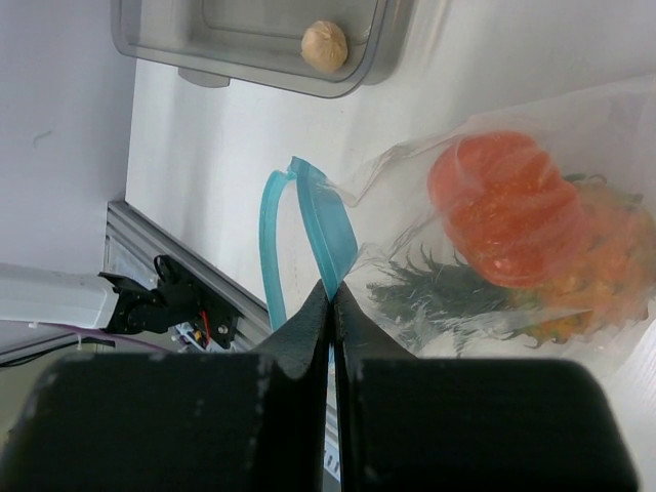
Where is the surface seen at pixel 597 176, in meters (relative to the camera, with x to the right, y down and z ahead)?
(0.200, -0.047, 0.297)

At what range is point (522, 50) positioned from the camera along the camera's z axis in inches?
12.66

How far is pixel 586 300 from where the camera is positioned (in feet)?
0.958

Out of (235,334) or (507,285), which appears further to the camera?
(235,334)

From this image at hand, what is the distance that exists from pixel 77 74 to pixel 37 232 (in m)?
0.286

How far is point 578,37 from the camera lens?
11.74 inches

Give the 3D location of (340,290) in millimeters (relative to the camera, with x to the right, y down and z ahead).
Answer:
(3, 16, 128)

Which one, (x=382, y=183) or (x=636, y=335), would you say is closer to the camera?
(x=636, y=335)

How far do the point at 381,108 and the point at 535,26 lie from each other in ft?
0.484

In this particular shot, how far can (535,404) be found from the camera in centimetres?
3.1

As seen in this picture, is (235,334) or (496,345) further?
(235,334)

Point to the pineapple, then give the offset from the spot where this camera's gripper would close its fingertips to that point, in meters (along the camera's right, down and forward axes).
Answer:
[604,265], offset (0.198, 0.003, 0.134)

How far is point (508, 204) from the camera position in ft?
0.906

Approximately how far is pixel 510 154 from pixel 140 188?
0.639 metres

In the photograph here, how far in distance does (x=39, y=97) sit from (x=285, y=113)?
440mm

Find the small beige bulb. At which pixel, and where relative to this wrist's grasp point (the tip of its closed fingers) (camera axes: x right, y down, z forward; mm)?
(323, 44), offset (-8, -209, 242)

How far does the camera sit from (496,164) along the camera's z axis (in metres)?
0.288

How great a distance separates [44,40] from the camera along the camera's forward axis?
1.968 ft

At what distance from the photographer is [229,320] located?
581 millimetres

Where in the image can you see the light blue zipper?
[330,231]
